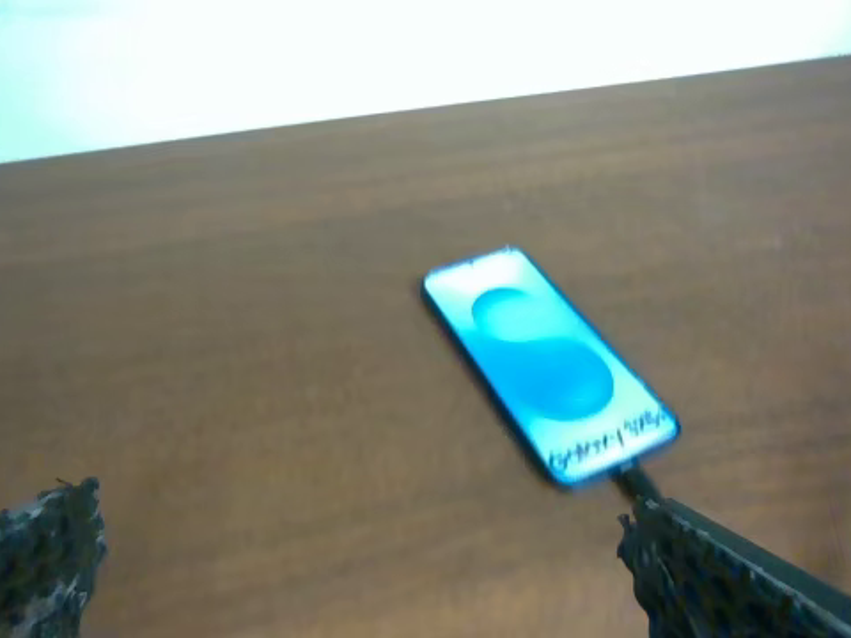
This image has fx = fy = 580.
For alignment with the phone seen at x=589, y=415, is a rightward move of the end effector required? Yes
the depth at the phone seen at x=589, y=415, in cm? Roughly 29.5 centimetres
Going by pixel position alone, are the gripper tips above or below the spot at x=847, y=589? Above
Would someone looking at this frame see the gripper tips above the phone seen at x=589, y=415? No
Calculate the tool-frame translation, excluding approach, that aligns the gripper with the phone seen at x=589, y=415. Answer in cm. 11.1 centimetres to the right, 10.2 centimetres down
